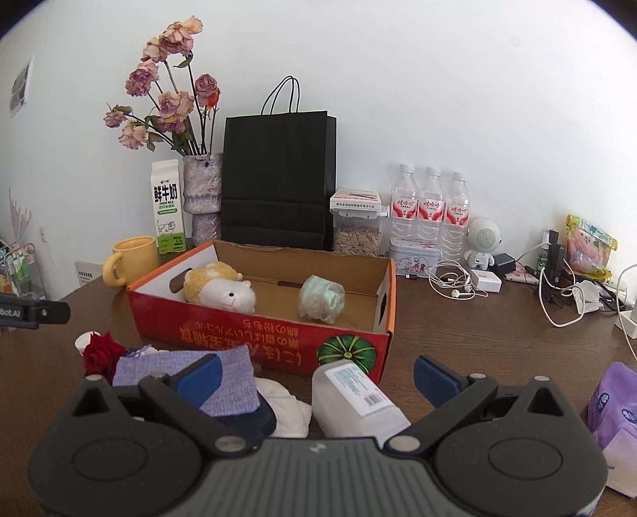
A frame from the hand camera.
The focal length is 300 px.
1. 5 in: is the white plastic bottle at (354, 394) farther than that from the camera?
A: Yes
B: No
A: Yes
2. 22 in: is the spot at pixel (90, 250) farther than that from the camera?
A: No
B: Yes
B: Yes
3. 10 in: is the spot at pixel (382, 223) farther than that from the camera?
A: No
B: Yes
B: Yes
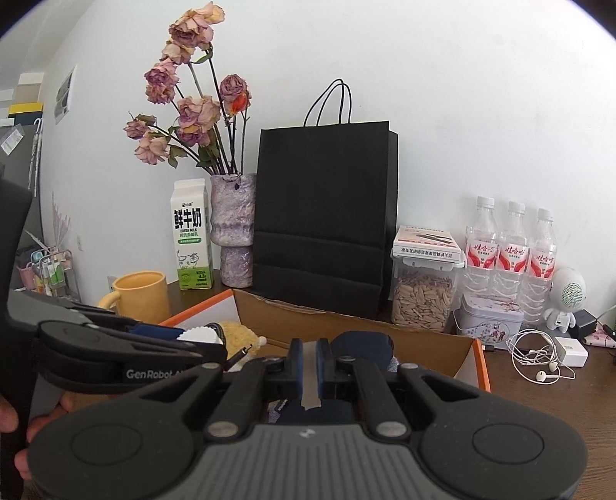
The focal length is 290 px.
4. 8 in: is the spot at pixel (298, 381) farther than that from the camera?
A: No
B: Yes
A: No
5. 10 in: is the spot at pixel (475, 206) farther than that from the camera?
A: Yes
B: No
A: Yes
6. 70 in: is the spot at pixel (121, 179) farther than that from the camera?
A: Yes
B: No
B: No
